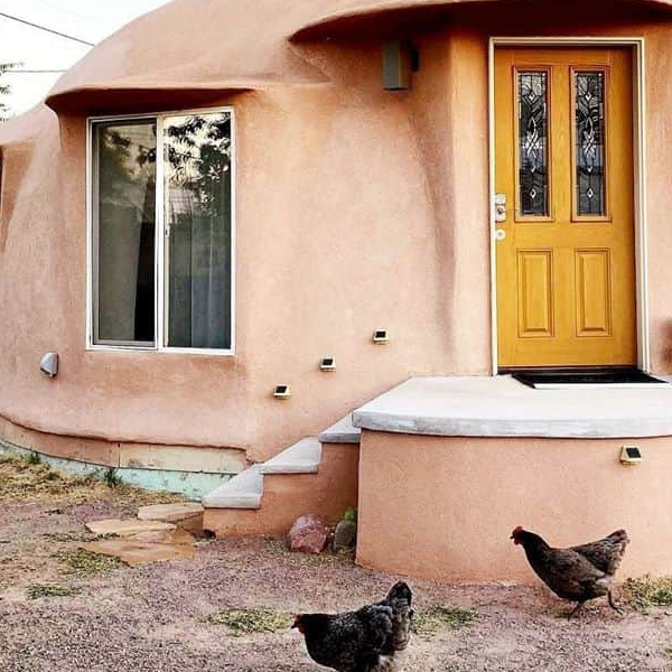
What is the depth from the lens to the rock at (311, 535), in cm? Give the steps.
Edges: (287, 535), (330, 534)
Real size across the view ≈ 24.3 cm
Apparent size = √((330 − 287)² + (535 − 534)²) = 43 px
Focal length ≈ 1100 px
Distance from the camera = focal length × real size / apparent size = 1100 × 24.3 / 43 = 621.6 cm
